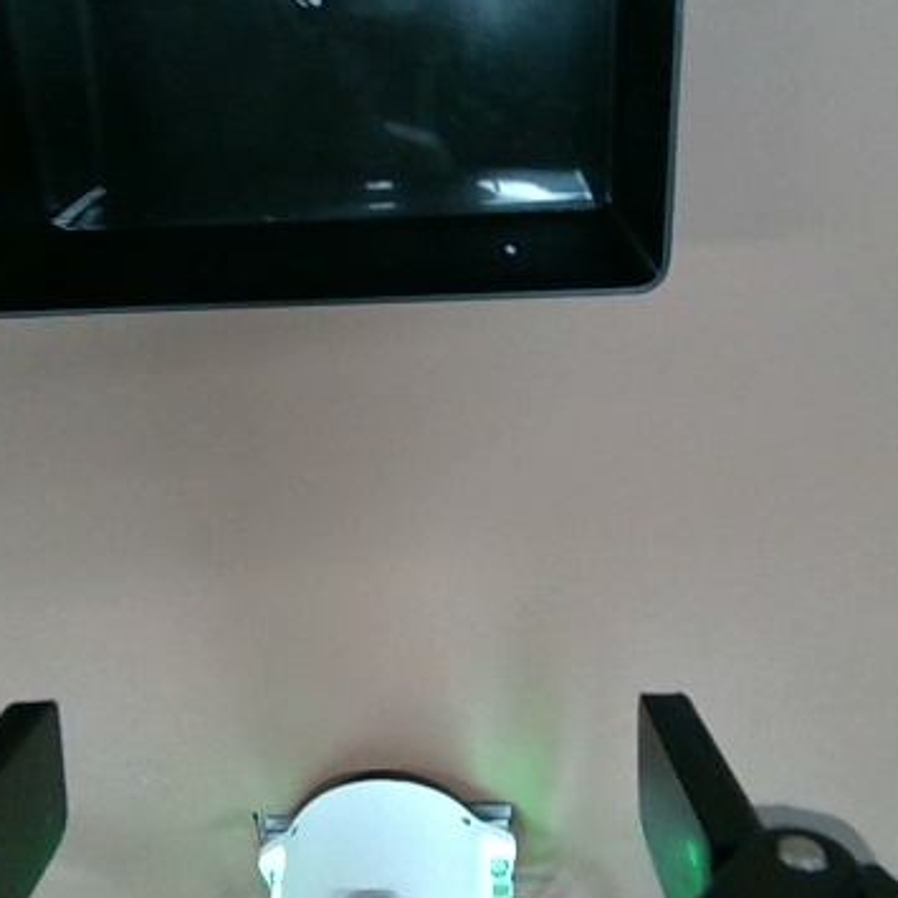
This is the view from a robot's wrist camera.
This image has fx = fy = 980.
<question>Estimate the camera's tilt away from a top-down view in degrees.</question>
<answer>31</answer>
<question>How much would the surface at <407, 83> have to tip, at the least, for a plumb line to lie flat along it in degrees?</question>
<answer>90</answer>
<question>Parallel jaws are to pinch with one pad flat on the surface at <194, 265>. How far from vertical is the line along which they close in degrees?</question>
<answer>86</answer>
